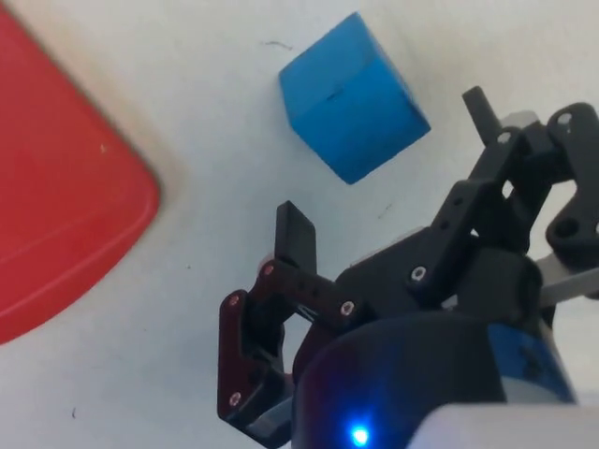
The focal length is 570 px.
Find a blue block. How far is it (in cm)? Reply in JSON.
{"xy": [350, 105], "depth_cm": 24.9}
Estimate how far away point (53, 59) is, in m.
0.268
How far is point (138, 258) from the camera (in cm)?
35.9
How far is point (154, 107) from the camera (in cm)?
29.1
